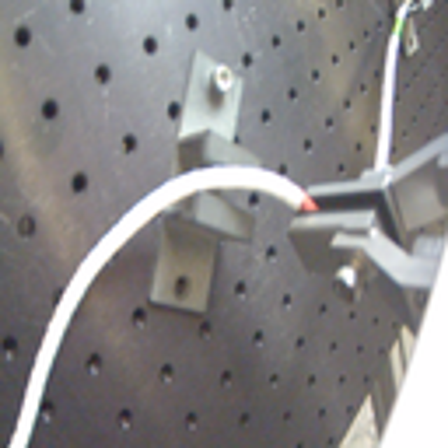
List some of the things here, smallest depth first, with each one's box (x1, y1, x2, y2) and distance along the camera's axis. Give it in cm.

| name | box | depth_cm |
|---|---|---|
| gray plastic bracket | [150, 52, 259, 312] | 15.6 |
| silver screw | [210, 66, 234, 94] | 17.0 |
| gray plastic bracket | [396, 0, 420, 56] | 30.0 |

